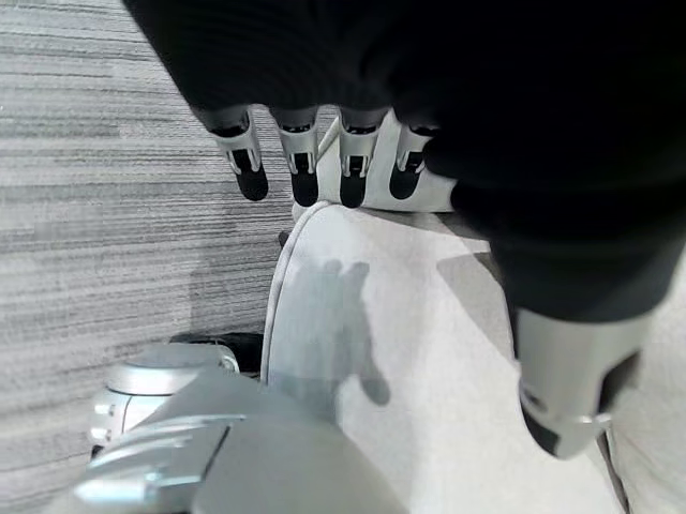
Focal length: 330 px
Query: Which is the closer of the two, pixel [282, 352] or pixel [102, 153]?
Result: That would be pixel [282, 352].
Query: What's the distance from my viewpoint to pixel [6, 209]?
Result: Approximately 52.3 cm.
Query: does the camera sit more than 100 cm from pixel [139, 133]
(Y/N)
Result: N
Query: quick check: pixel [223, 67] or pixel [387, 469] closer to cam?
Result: Pixel [223, 67] is closest.
